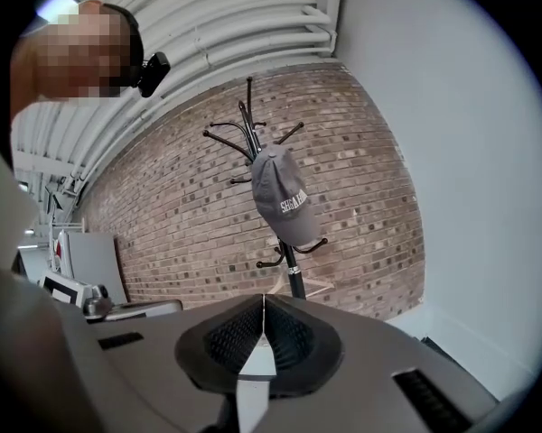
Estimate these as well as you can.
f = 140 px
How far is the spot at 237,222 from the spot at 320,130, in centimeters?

The distance is about 84.2 centimeters.

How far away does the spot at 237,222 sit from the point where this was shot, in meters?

The depth is 0.848 meters.

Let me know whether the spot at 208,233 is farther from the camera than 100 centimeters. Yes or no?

No

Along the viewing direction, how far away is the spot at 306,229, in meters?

Maybe 0.372 meters.

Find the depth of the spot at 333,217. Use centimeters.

78.4 centimeters, roughly.

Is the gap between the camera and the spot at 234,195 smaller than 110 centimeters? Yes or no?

Yes

